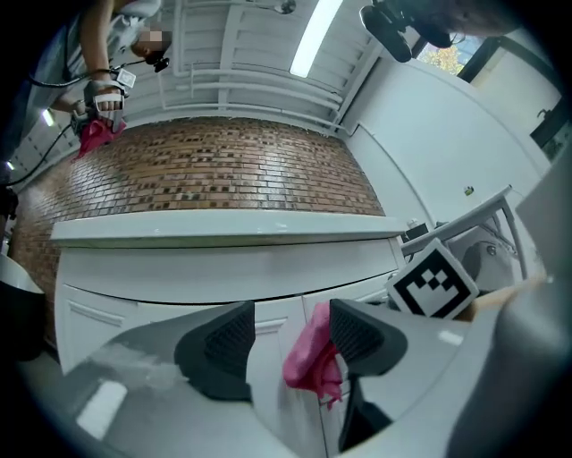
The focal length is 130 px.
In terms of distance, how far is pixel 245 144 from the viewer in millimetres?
1049

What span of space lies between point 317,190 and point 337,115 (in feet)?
4.481

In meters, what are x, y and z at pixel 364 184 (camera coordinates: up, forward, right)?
(0.475, 1.255, 0.789)

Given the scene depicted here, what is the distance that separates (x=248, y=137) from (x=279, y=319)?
56.16 inches

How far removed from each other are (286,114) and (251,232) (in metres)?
1.878

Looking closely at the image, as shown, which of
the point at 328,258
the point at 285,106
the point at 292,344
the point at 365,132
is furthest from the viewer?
the point at 285,106

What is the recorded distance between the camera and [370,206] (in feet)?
3.730

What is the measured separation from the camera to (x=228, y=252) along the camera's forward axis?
0.704 ft

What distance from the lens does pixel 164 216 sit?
17.0 centimetres

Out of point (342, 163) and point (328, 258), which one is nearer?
point (328, 258)

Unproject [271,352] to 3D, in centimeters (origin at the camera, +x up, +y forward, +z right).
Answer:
(-19.2, 16.7, -2.6)

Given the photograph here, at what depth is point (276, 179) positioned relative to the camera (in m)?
0.955

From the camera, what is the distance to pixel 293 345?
0.176 metres

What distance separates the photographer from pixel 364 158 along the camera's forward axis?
4.381 feet

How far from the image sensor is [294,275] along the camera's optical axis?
0.753 feet

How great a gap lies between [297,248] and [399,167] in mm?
1367

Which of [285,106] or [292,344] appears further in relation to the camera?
[285,106]

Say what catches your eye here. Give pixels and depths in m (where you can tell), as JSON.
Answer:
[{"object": "cloth", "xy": [310, 356]}, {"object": "cabinet", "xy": [178, 287], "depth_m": 0.169}]
